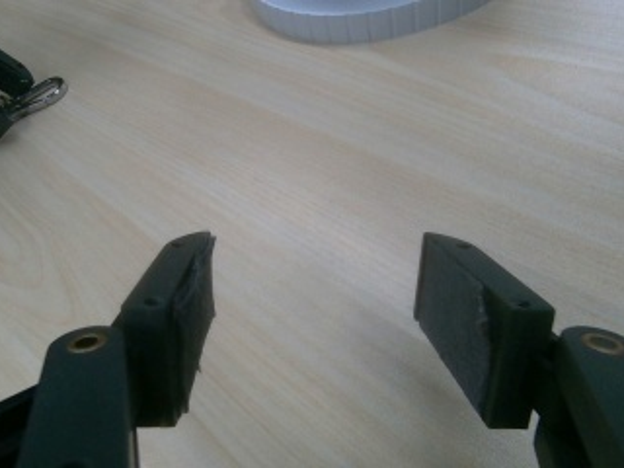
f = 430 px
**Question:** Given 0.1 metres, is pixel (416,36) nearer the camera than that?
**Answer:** no

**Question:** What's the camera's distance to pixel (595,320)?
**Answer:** approx. 130 millimetres

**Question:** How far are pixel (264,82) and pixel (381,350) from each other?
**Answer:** approx. 144 millimetres

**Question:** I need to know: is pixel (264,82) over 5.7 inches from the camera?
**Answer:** yes

